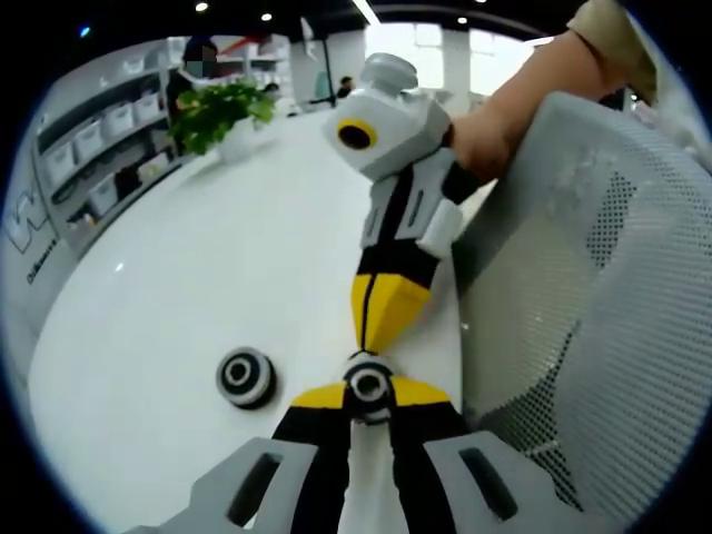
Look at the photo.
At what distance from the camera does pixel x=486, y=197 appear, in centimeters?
19.5 cm
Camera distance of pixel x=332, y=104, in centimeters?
159.6 cm
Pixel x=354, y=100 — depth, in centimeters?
11.6 cm
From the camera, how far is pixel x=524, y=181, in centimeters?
15.6 cm
